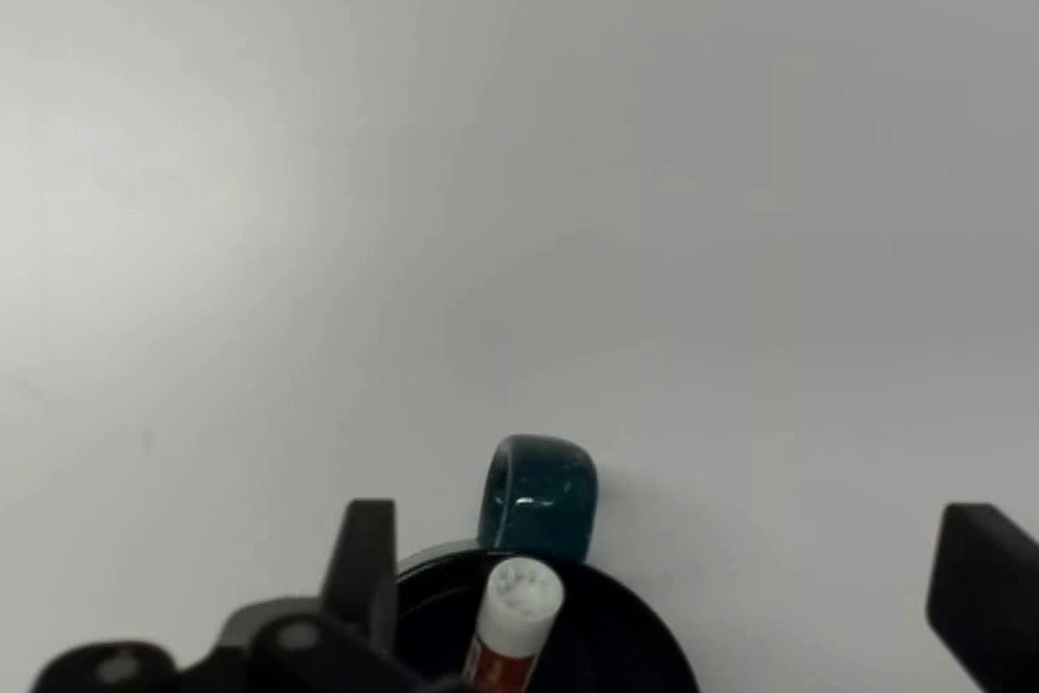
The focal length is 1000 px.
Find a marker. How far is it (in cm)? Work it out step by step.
Location: (523, 593)
Opposite edges: (478, 615), (543, 643)
Span in the image = sqrt((543 - 478)**2 + (643 - 615)**2) = 71 px
Actual span ~ 1.8 cm
Distance = focal length * actual span / span in the image = 1000 * 1.8 / 71 = 25.4 cm
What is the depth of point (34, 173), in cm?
33.6
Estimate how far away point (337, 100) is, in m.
0.347
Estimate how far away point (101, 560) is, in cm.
33.3
